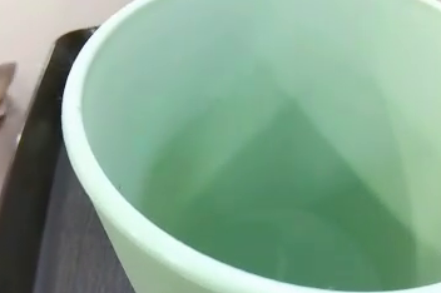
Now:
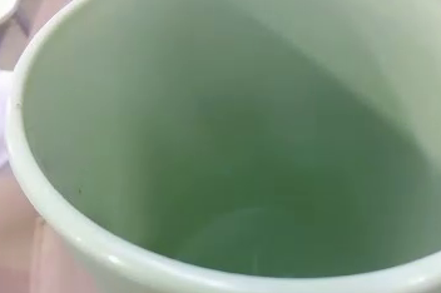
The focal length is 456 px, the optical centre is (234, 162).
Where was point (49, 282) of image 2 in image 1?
[5, 138]
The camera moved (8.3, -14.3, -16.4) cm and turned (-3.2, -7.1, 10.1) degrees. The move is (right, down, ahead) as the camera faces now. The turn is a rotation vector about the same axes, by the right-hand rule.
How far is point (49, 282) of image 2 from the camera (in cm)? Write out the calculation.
In image 1: (5, 138)
Lens distortion: too large to triangulate
Depth by eye ~ 47.2 cm
